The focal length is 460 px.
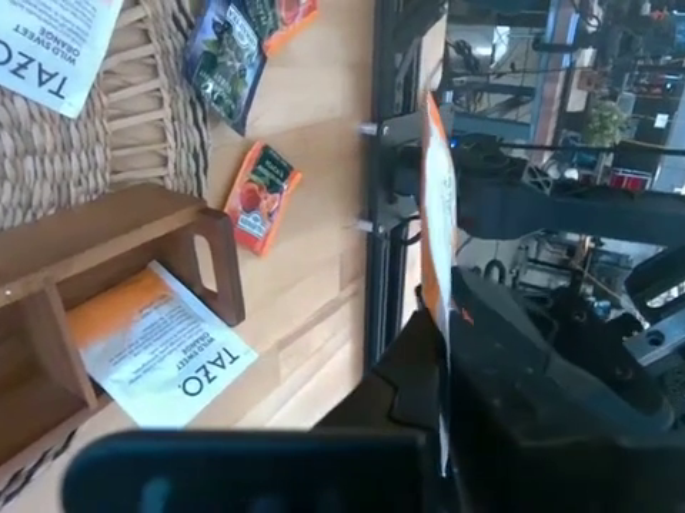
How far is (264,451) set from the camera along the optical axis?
3.5 centimetres

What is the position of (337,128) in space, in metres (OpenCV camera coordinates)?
(-0.004, -0.117, 0.429)

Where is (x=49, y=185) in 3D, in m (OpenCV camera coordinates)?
(-0.137, -0.033, 0.230)

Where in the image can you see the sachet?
(435, 185)

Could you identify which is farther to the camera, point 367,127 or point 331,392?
point 331,392

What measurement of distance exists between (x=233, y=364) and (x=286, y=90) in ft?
0.683

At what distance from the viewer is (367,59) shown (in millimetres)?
441

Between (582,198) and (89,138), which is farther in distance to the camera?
(582,198)

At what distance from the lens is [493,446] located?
0.062 m

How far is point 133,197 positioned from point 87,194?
21 mm

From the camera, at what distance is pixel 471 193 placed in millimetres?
430

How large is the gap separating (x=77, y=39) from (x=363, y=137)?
29.1 cm

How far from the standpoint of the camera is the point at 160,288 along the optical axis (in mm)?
267

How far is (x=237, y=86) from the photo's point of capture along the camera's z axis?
1.005ft

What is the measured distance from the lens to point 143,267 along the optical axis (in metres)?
0.273

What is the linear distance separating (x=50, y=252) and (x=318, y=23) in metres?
0.265

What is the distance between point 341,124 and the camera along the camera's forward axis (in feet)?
1.417
